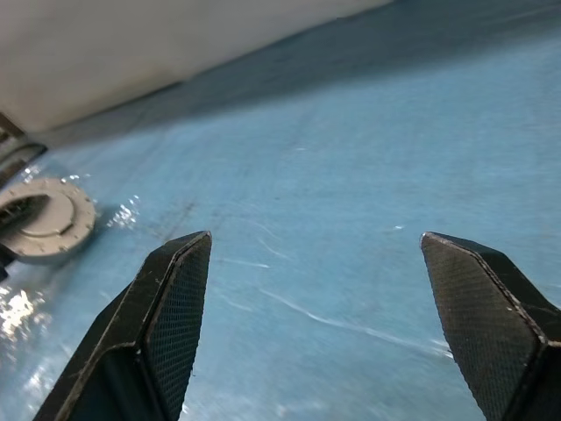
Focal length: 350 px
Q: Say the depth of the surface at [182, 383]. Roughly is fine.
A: The camera is 7 cm from the surface at [182, 383].
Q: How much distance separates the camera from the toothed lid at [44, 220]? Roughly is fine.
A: Approximately 35 cm.
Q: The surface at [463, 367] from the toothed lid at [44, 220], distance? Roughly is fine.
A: About 40 cm.
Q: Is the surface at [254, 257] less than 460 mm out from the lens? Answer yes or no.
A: Yes
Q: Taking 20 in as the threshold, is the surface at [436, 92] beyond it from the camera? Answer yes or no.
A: No
